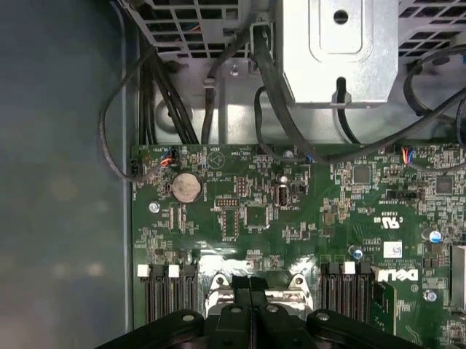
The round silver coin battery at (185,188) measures 2.1 centimeters across.
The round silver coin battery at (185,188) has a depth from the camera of 20.0 centimeters.
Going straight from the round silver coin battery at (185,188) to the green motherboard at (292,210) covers 7.7 centimeters.
